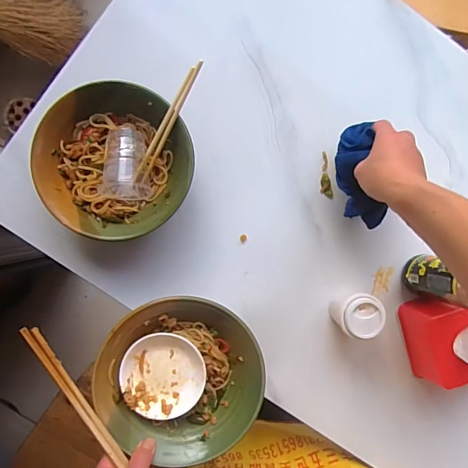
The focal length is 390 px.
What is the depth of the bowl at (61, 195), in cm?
50.2
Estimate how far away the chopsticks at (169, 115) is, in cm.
48.2
